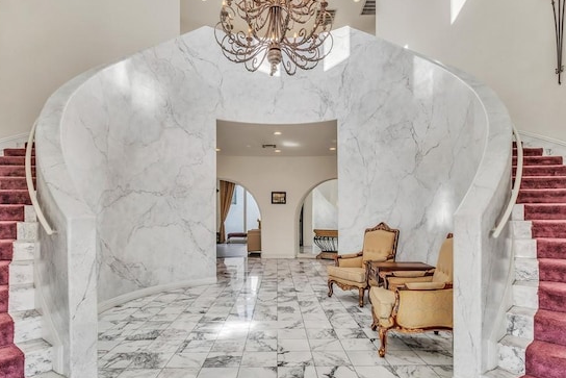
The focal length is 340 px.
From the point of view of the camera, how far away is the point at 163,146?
6207 mm

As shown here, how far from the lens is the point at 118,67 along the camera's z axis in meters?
5.25

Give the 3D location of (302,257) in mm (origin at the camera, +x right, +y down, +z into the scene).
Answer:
(597, 2150, 10599)

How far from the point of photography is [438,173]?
5228 millimetres

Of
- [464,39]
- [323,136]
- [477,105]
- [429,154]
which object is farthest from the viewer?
[323,136]

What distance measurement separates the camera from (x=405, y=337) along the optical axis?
13.1ft

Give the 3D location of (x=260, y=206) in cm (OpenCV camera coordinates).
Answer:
(-71, 56, 1063)

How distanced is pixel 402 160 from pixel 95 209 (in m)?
5.04

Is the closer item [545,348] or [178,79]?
[545,348]

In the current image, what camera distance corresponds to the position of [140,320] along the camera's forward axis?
4.54 metres

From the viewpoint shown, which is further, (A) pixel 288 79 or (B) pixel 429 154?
(A) pixel 288 79

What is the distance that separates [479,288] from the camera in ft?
8.46

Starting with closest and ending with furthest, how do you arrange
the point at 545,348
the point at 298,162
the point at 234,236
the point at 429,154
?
the point at 545,348 < the point at 429,154 < the point at 298,162 < the point at 234,236

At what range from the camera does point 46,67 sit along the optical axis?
6.14 m

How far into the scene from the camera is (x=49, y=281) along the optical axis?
8.92 feet

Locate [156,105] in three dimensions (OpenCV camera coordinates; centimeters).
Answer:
(-230, -151, 605)

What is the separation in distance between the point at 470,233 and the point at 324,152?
7.61m

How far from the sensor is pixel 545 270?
9.59ft

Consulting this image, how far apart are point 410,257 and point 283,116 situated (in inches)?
148

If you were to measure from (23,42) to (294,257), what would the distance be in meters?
8.35

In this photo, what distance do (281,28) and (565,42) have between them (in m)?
4.13

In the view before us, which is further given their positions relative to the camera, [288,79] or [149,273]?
[288,79]

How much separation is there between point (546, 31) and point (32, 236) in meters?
7.22
